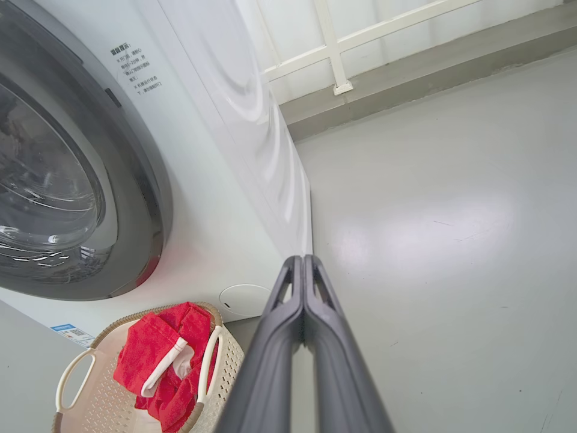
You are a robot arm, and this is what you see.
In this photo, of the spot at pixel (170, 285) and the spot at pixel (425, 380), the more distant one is the spot at pixel (170, 285).
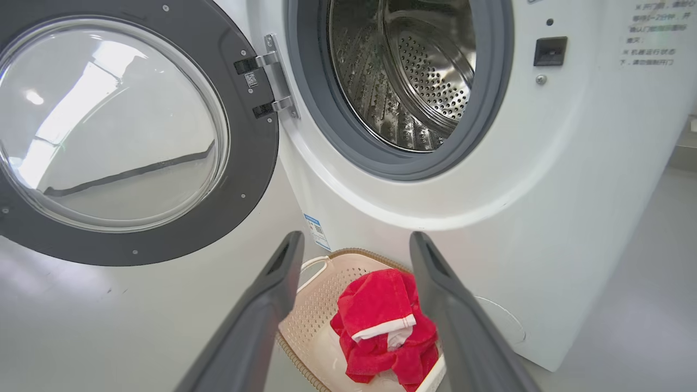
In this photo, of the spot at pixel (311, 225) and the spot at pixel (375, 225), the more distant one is the spot at pixel (311, 225).
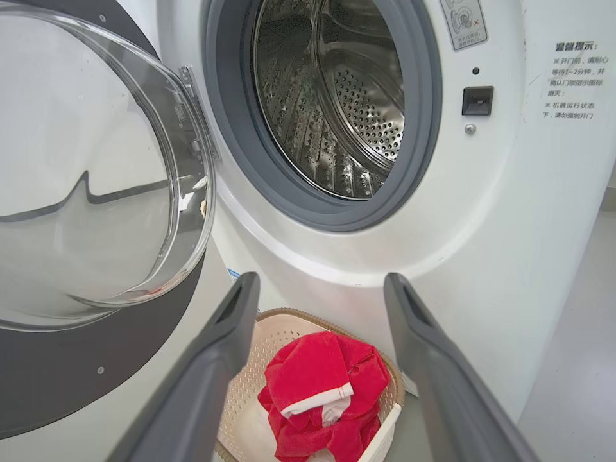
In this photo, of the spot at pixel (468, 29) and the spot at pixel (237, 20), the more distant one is the spot at pixel (237, 20).
